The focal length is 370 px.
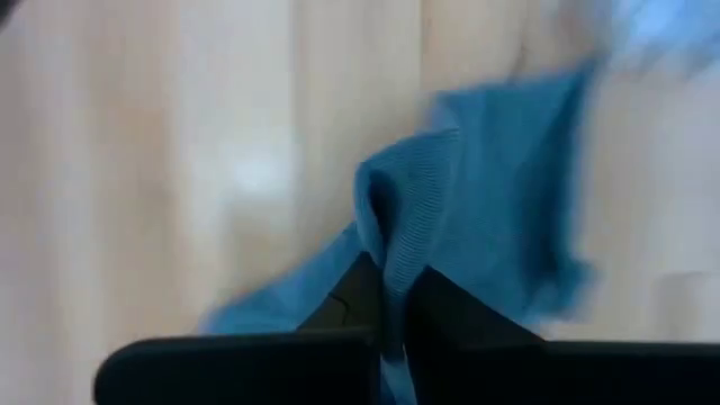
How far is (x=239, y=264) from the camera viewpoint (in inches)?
5.18

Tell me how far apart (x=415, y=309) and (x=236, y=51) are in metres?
0.10

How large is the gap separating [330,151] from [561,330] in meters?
0.11

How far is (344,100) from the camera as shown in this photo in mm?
125

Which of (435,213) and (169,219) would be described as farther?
(169,219)

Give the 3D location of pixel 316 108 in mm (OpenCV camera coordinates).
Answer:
(-16, -34, 125)

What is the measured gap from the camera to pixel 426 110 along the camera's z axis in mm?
125

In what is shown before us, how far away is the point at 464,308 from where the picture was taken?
70 millimetres

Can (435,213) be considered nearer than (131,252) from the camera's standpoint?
Yes

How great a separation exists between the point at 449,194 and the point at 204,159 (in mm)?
85

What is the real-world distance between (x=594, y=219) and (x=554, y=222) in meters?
0.01

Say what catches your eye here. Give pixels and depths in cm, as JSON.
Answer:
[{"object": "blue-grey cloth", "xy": [496, 192], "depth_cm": 12.5}]

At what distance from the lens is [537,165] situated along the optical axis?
125 millimetres

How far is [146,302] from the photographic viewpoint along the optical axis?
0.13 metres

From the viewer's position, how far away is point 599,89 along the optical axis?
4.83 inches

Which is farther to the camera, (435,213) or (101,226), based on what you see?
(101,226)

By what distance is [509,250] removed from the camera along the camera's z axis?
12.7 centimetres

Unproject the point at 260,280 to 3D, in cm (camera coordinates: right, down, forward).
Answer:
(-3.7, 2.7, 13.2)
